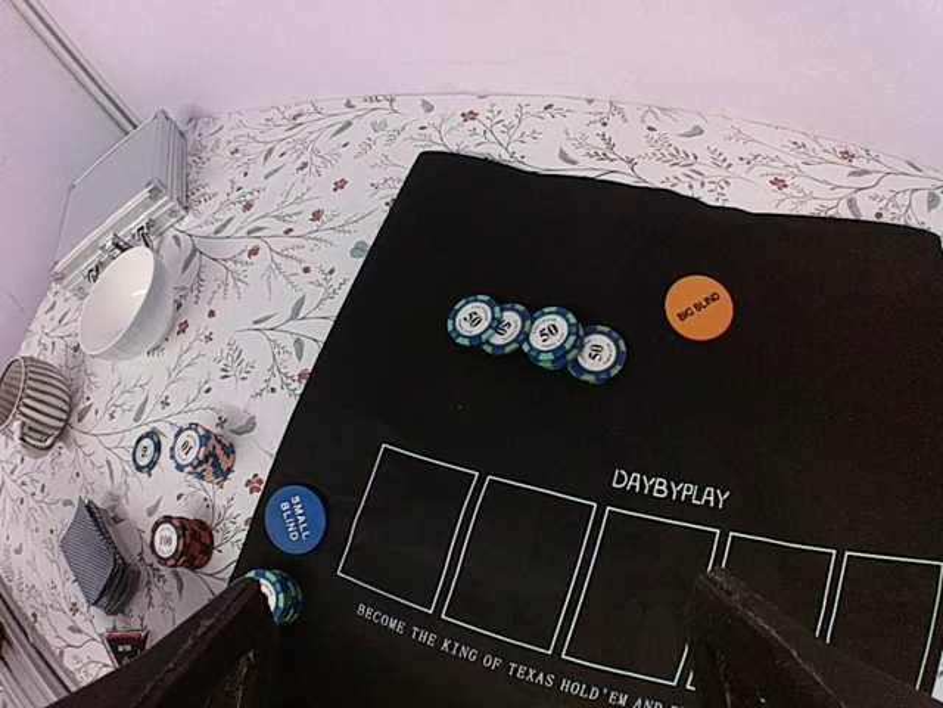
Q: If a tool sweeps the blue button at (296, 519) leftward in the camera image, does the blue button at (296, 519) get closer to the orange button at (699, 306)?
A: no
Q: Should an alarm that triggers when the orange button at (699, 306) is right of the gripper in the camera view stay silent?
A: no
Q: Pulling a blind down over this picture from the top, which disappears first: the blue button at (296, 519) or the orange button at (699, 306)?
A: the orange button
